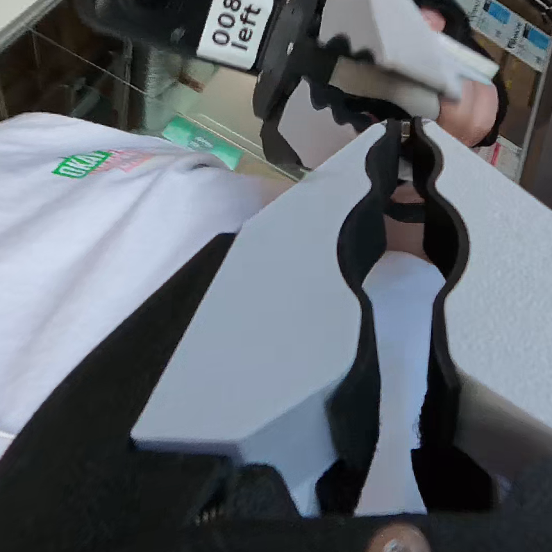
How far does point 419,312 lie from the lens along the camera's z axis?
0.245 metres

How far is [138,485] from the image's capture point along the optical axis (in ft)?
0.231

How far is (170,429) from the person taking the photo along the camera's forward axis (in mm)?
74

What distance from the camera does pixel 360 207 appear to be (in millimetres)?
100

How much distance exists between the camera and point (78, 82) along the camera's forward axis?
459.3cm

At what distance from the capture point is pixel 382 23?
15.9 cm

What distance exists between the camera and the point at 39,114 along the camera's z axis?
35.8 centimetres

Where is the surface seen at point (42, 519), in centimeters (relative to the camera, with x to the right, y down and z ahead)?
(-2.2, 2.3, 7.0)

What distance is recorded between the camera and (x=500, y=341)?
0.073 m

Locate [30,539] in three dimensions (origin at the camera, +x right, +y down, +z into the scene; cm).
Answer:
(-2.2, 2.4, 6.9)

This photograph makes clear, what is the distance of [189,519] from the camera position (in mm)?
66

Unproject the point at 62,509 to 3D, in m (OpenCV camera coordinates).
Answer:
(-0.020, 0.022, 0.070)
